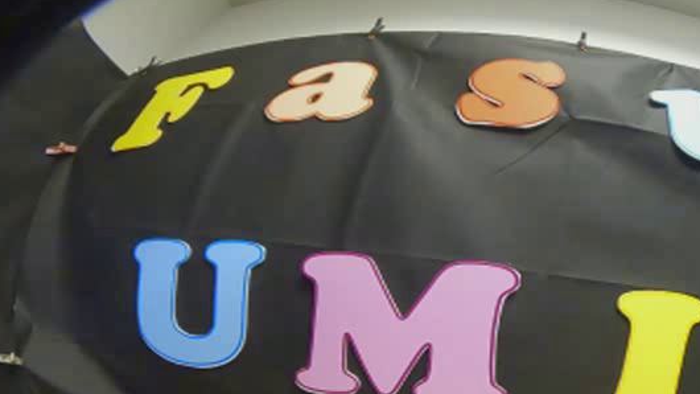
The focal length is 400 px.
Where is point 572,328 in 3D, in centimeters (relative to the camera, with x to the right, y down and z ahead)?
(34.4, 22.7, 51.5)

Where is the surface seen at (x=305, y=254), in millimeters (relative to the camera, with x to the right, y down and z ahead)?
(-81, 111, 727)

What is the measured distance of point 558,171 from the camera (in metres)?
0.620

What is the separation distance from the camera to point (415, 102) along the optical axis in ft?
2.554

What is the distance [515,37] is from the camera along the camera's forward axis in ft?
2.603

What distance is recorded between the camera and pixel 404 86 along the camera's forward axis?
809 millimetres

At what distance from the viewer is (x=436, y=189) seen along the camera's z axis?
67.7cm

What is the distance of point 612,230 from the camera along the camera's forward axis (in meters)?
0.548

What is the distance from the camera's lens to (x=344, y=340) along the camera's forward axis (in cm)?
64.8

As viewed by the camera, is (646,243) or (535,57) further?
(535,57)

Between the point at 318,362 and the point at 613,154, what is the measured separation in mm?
670

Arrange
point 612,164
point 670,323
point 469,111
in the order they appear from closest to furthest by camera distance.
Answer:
point 670,323
point 612,164
point 469,111

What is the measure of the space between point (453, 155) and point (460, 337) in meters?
0.359

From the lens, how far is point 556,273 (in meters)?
0.555

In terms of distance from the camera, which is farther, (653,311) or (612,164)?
(612,164)

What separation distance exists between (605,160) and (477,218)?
0.846 feet

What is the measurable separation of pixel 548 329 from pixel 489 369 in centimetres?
12.1

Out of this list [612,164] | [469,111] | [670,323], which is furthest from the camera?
[469,111]

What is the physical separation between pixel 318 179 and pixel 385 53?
1.256 ft

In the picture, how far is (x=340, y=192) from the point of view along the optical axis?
0.744m

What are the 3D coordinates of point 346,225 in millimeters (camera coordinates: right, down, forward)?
(-4, 57, 714)

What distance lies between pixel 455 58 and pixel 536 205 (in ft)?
1.427

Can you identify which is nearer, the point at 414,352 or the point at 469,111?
the point at 414,352
